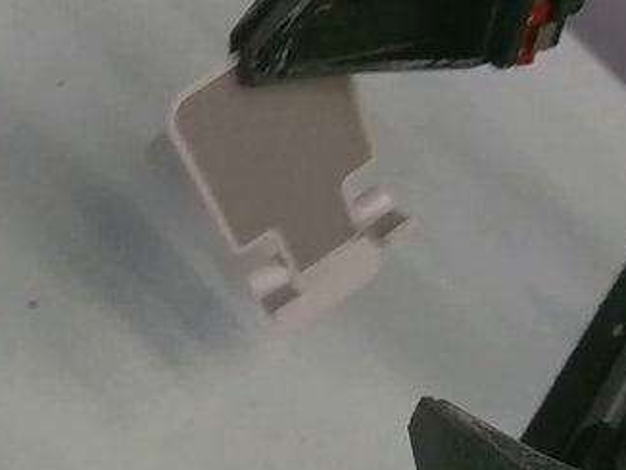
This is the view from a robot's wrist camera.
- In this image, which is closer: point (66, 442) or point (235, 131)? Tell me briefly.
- It looks like point (235, 131) is nearer.
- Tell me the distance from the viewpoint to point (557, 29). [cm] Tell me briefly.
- Its depth is about 26.2 cm.
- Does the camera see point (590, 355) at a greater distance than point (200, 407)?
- yes
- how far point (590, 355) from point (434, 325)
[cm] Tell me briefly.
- 12.2 cm
